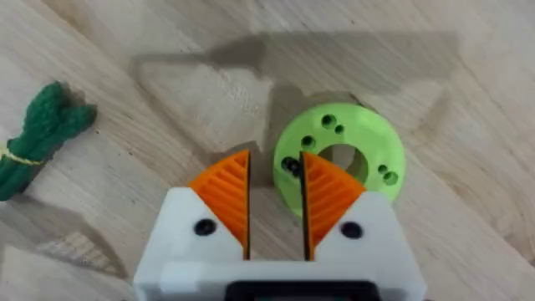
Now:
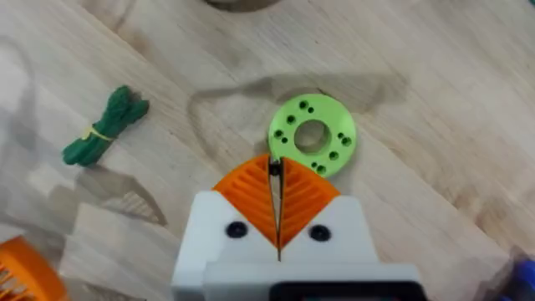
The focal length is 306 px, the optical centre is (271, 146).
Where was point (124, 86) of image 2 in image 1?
[57, 83]
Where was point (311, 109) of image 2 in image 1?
[340, 129]
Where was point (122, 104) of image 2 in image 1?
[47, 113]
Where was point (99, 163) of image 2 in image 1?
[29, 193]
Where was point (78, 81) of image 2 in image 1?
out of view
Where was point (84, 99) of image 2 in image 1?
[0, 101]
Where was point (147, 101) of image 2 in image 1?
[94, 106]
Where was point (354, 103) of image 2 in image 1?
[402, 117]
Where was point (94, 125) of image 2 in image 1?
[10, 144]
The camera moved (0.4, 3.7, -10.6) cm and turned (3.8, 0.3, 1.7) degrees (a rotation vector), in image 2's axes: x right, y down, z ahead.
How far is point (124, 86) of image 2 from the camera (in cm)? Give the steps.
Same point in image 1: (57, 83)
Lens distortion: small
Corrected for the turn = (57, 83) rotated by (-3.8, -0.3, -1.7) degrees = (55, 110)
Shift in x = 55 − 124 = -69 px
Pixels from centre = 55 − 271 = -216 px
Depth = (focal length × move right − pixels from centre × move ahead) / shift = (306 × 0.4 − (-216) × (-10.6)) / (-69) = (122.4 − 2289.6) / (-69) = -2167.2 / (-69) = 31.4 cm
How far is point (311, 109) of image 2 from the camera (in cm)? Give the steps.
Same point in image 1: (340, 129)
Lens distortion: small
Corrected for the turn = (340, 129) rotated by (-3.8, -0.3, -1.7) degrees = (338, 147)
Shift in y = 147 − 109 = 38 px
Pixels from centre = 147 − 146 = 1 px
Depth = (focal length × move down − pixels from centre × move ahead) / shift = (306 × 3.7 − 1 × (-10.6)) / 38 = (1132.2 − (-10.6)) / 38 = 1142.8 / 38 = 30.1 cm
